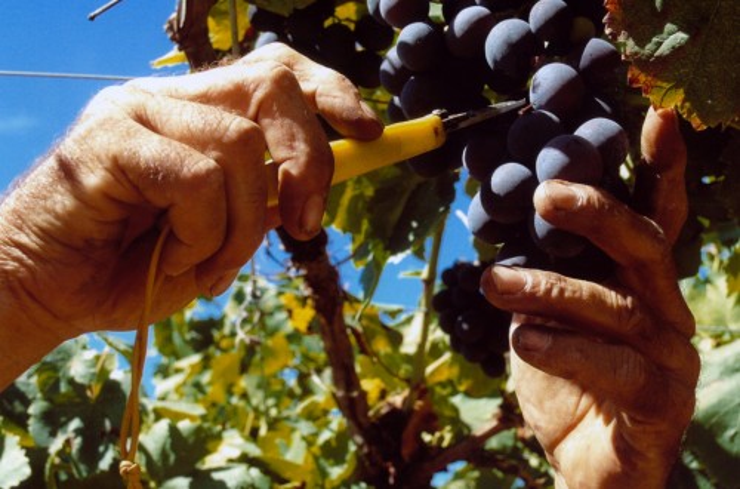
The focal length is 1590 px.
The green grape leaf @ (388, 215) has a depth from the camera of 77.8 cm.
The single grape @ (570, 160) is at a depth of 56.6 cm.
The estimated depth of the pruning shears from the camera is 56.8 cm.
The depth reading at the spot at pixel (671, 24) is 57.0 cm.
